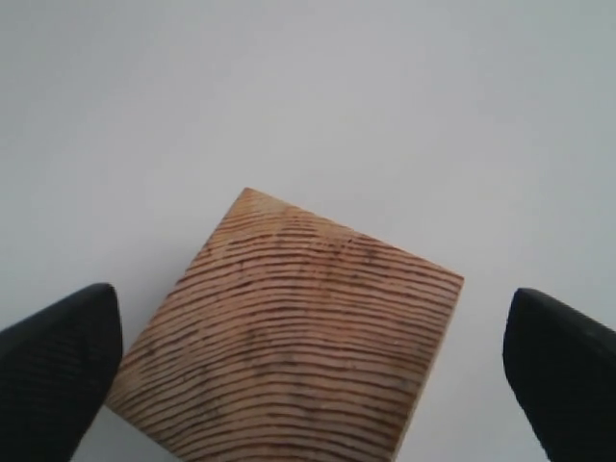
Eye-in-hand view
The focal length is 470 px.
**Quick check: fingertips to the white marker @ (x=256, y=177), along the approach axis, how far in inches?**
not in the image

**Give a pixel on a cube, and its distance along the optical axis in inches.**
(x=299, y=337), 5.3 inches

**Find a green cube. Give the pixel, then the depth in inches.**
not in this picture

